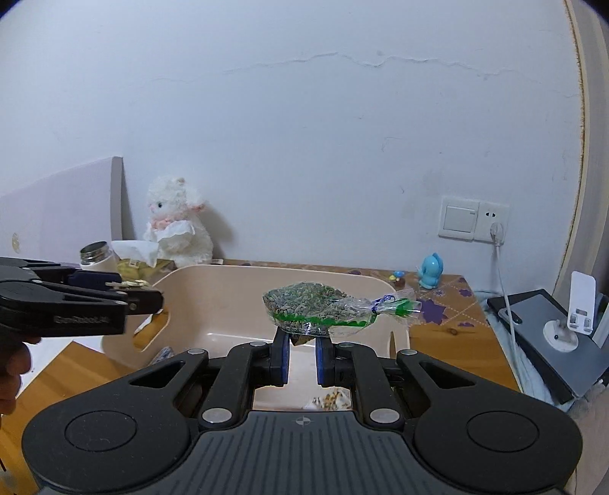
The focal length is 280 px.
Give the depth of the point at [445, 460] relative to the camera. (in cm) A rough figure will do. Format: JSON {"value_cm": 4}
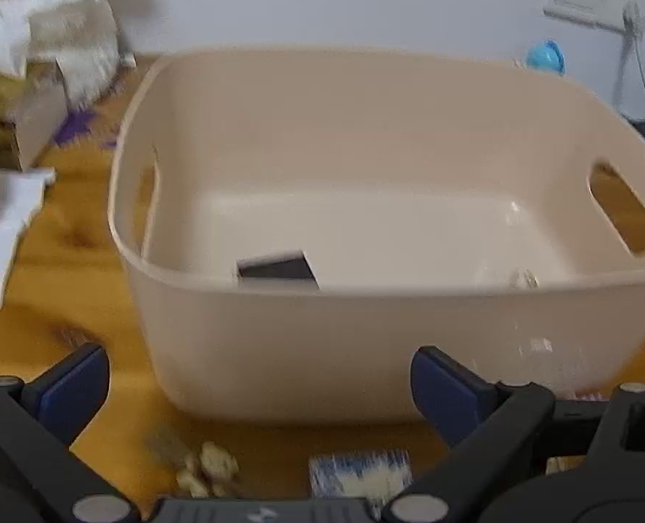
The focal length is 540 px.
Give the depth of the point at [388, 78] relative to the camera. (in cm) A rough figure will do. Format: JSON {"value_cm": 34}
